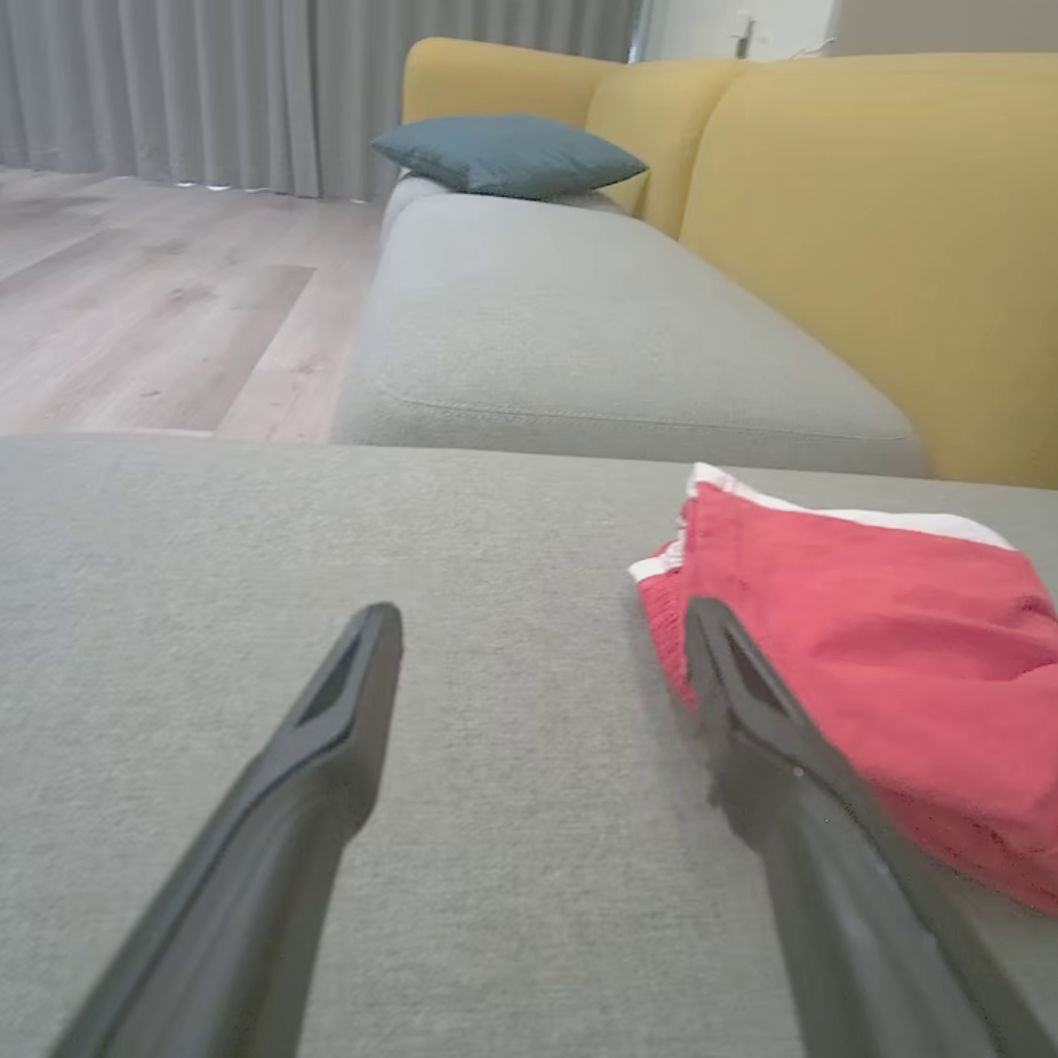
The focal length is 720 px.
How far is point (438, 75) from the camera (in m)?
2.432
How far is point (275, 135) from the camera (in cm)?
316.3
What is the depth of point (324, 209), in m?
3.082
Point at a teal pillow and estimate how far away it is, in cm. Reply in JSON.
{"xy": [501, 150], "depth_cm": 152.4}
